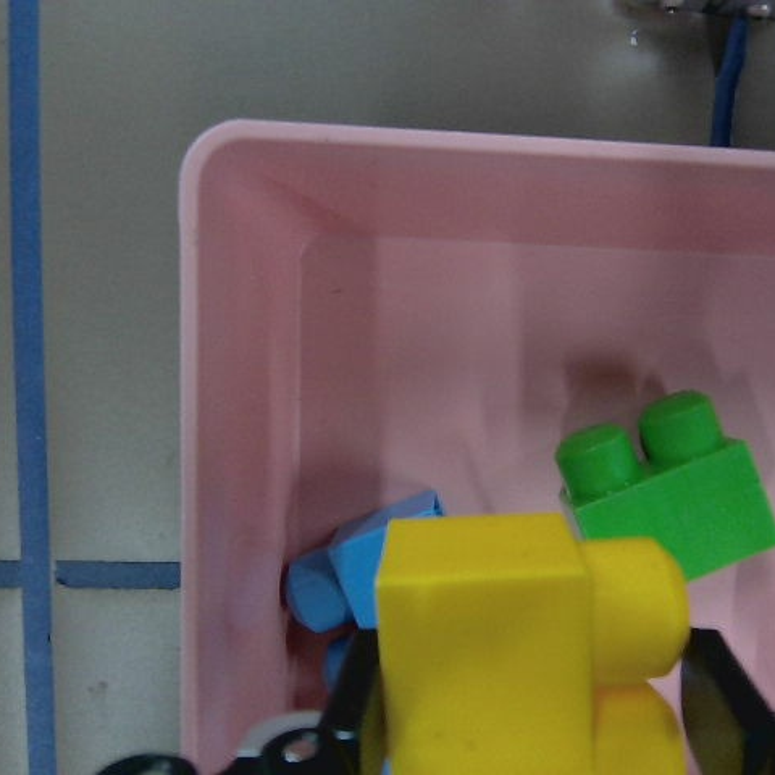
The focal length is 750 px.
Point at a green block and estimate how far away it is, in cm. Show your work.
Position in the image: (696, 496)
Opposite edges: (580, 528), (751, 459)
Span in the image = √((751 − 580)² + (528 − 459)²) = 184 px
Actual span ≈ 6.2 cm
Distance = focal length × actual span ÷ span in the image = 750 × 6.2 ÷ 184 = 25.3 cm
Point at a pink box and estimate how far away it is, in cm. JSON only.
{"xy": [415, 305], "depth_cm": 27.2}
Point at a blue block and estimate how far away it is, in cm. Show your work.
Position in the image: (315, 598)
Opposite edges: (300, 558), (327, 628)
Span in the image = √((327 − 300)² + (628 − 558)²) = 75 px
Actual span ≈ 2.5 cm
Distance = focal length × actual span ÷ span in the image = 750 × 2.5 ÷ 75 = 25.0 cm
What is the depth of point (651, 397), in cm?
28.2
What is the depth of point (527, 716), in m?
0.146
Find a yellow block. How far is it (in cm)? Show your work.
Position in the image: (485, 596)
Opposite edges: (379, 648), (589, 643)
Span in the image = √((589 − 379)² + (648 − 643)²) = 210 px
Actual span ≈ 4.0 cm
Distance = focal length × actual span ÷ span in the image = 750 × 4.0 ÷ 210 = 14.3 cm
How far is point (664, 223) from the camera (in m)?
0.235
